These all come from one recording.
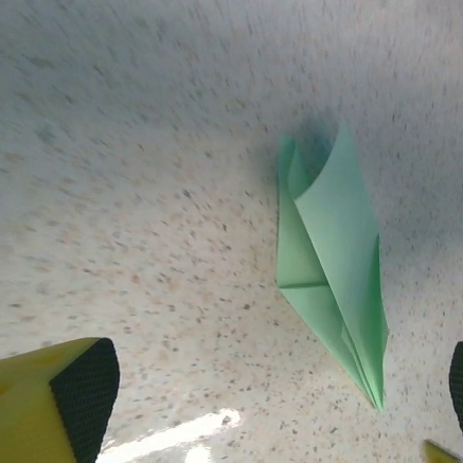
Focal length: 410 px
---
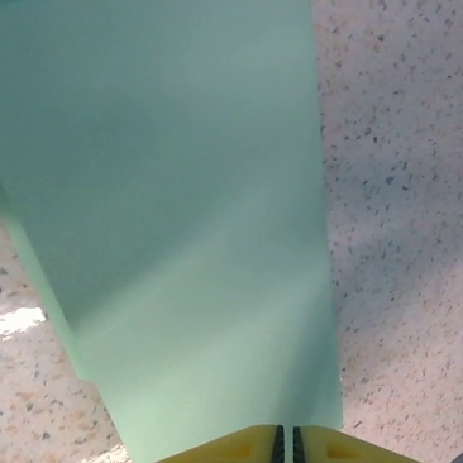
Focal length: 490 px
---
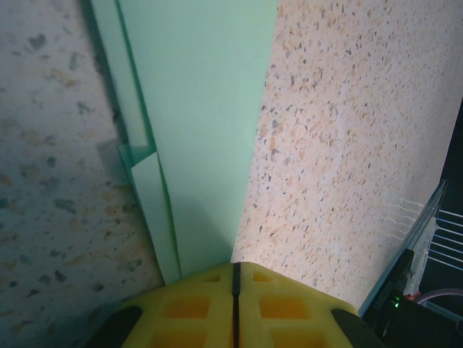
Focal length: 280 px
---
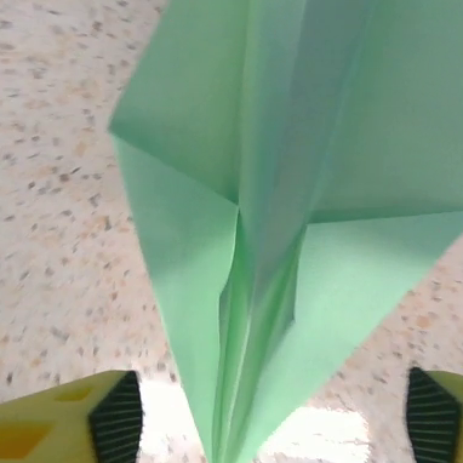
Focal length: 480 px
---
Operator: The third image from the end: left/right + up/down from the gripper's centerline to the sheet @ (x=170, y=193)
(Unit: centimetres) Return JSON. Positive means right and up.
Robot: {"right_cm": -3.5, "up_cm": 2.8}
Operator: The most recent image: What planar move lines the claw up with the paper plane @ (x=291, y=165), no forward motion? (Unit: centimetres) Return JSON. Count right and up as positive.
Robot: {"right_cm": 0.5, "up_cm": 2.3}
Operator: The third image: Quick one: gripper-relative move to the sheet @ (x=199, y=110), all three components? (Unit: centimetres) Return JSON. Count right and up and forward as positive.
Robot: {"right_cm": -0.9, "up_cm": 5.6, "forward_cm": -0.2}
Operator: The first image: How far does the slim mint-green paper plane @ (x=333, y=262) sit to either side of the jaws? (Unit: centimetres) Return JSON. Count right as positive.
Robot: {"right_cm": 3.0}
